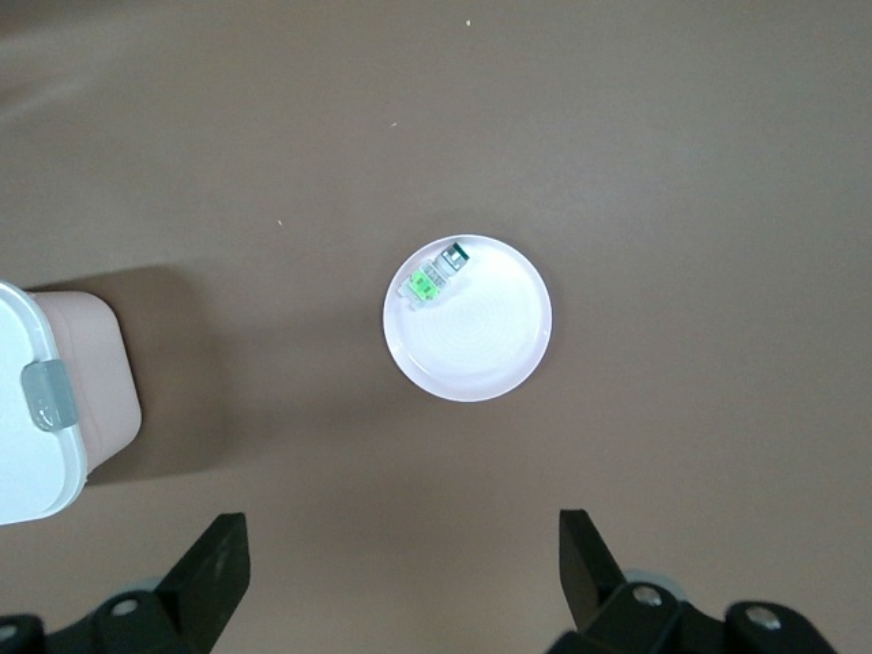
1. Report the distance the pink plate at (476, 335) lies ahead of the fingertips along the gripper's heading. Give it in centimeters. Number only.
43.4
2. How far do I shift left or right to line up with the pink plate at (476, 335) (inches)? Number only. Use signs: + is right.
+2.2
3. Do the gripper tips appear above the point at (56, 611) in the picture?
yes
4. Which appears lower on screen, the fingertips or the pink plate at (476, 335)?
the fingertips
